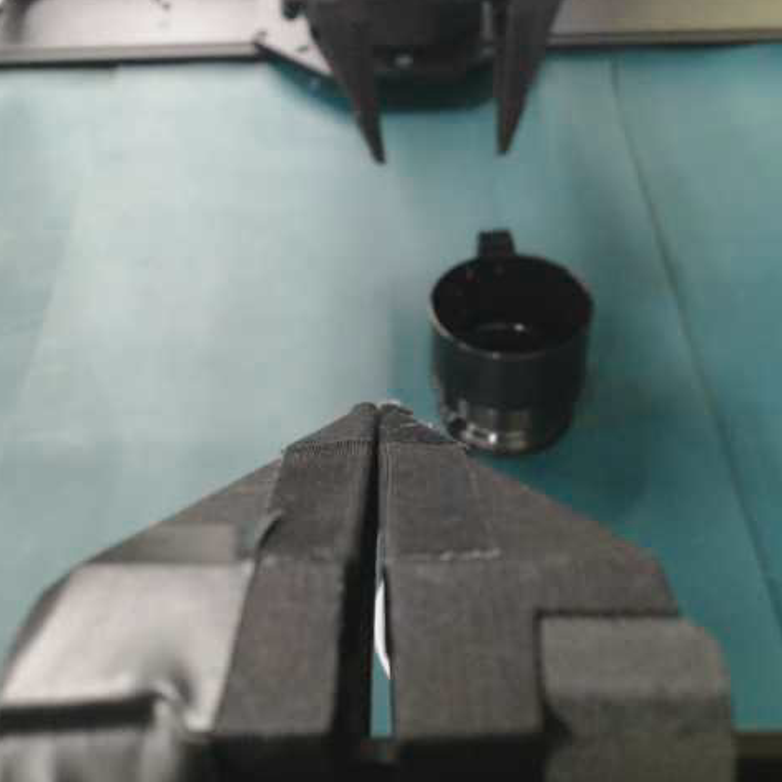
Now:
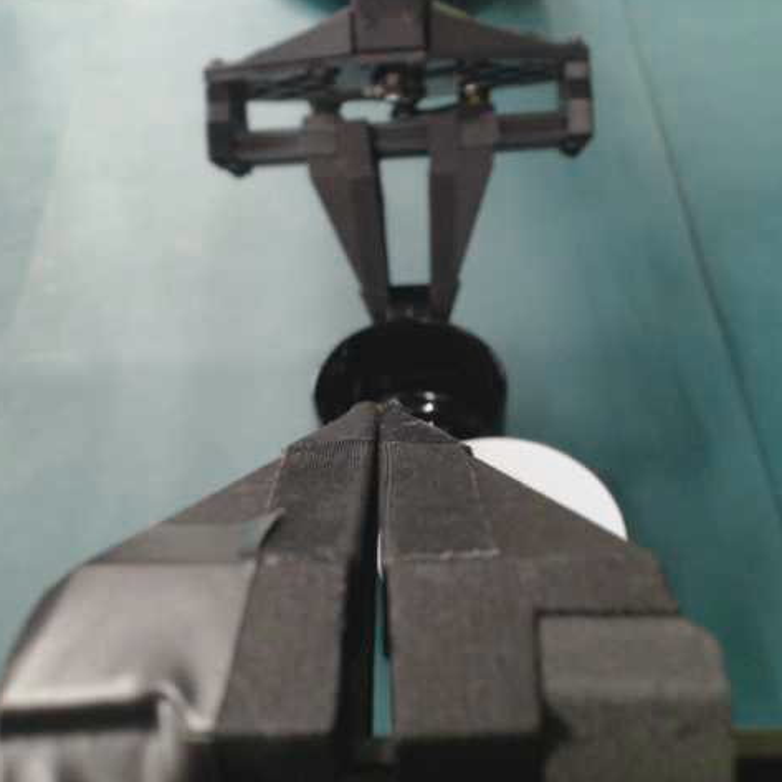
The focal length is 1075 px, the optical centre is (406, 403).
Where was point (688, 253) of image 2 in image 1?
[683, 341]
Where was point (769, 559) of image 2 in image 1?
[766, 646]
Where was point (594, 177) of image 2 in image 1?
[591, 267]
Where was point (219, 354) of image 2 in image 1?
[220, 435]
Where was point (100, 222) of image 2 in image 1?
[107, 304]
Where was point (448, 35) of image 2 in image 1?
moved
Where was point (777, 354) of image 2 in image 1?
[772, 441]
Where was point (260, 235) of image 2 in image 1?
[263, 319]
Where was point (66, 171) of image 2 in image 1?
[76, 255]
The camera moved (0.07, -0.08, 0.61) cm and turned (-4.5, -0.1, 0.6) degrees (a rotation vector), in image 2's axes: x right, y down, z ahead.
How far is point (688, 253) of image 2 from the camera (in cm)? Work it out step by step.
In image 1: (683, 341)
Lens distortion: small
Without the rotation = (683, 341) rotated by (4.5, 0.1, -0.6) degrees = (686, 253)
Shift in x = 686 - 688 = -2 px, too small to triangulate
Depth ~ 53.0 cm
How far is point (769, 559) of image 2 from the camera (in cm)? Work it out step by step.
In image 1: (766, 646)
Lens distortion: small
Without the rotation = (766, 646) rotated by (4.5, 0.1, -0.6) degrees = (765, 555)
Shift in x = 765 - 769 = -4 px, too small to triangulate
Depth ~ 41.5 cm
